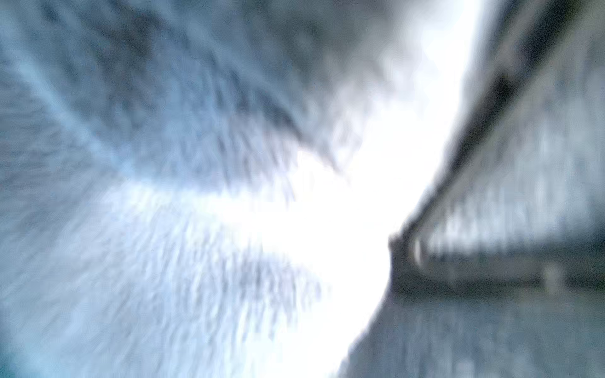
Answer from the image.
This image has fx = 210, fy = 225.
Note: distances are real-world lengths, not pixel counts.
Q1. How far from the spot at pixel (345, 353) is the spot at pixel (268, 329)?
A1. 0.043 metres.

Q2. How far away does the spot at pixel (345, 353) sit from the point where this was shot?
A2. 0.105 metres.

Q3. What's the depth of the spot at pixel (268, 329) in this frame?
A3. 0.091 metres.

